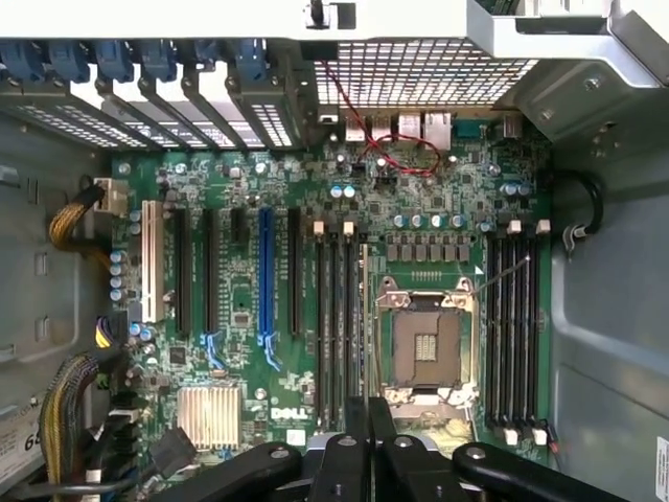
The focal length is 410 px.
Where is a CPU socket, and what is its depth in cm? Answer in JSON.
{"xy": [425, 346], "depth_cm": 30.0}
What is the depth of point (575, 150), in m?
0.266
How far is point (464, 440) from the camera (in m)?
0.301
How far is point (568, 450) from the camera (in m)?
0.278
